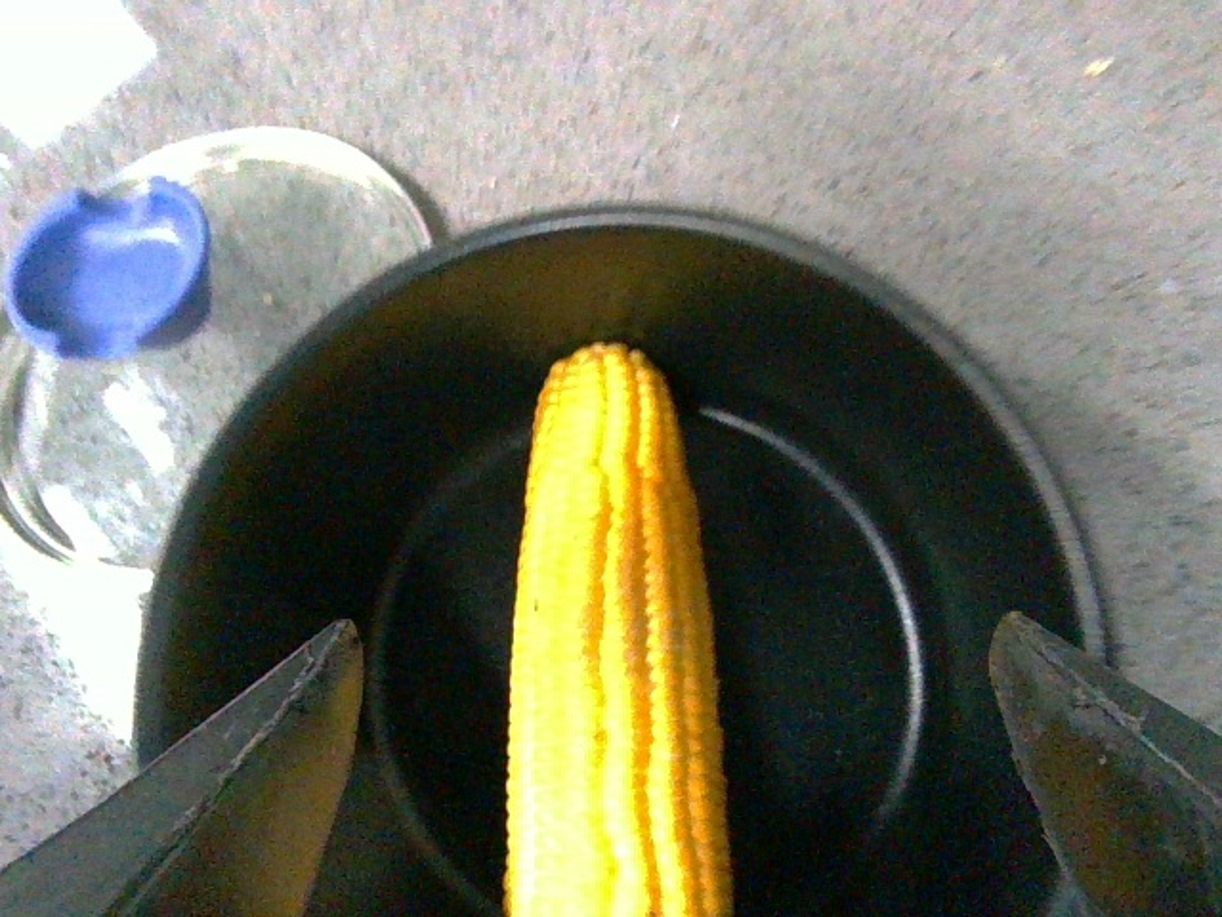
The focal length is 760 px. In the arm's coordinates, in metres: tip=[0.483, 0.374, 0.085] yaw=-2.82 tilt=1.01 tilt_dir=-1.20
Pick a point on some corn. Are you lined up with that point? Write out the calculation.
Corn: pixel (611, 633)
Spot straight below the gripper: (672, 718)
Error right in the image ≈ -0.012 m
Error up in the image ≈ 0.017 m
Image right, in the arm's axes = (cos(yaw), sin(yaw)) = (cos(-2.82), sin(-2.82)) = (-0.949, -0.316)
Image up, in the arm's axes = (-sin(yaw), cos(yaw)) = (0.316, -0.949)
Move = error right × image right + error up × image up = -0.012 × (-0.949, -0.316) + 0.017 × (0.316, -0.949) = (0.017, -0.012) m
Target = tip + move = (0.483, 0.374) + (0.017, -0.012) = (0.500, 0.362) m
Distance to move = √(0.017² + (-0.012)²) = 0.021 m
Lined up (within 0.02 m)? 0.021 ≥ 0.02, so no
